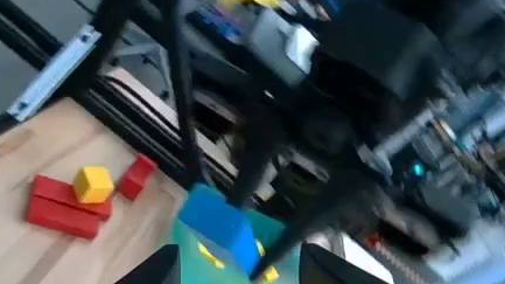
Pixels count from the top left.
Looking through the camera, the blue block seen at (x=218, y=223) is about 18.4 cm away.
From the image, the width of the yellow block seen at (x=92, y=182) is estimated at 4.3 cm.
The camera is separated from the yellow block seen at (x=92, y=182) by 39.5 cm.
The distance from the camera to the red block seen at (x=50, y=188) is 40.0 cm.
